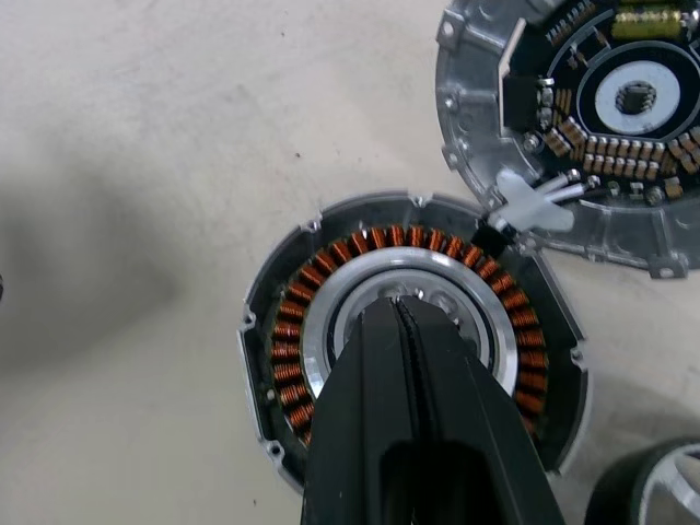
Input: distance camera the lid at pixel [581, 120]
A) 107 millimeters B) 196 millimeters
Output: A
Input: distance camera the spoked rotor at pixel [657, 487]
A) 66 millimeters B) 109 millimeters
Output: B
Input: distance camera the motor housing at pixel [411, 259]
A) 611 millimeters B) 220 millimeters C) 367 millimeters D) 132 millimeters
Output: D
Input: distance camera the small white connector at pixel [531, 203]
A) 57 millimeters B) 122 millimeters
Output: B
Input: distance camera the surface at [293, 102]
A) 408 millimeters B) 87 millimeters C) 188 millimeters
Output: C
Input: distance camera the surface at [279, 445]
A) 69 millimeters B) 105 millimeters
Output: B
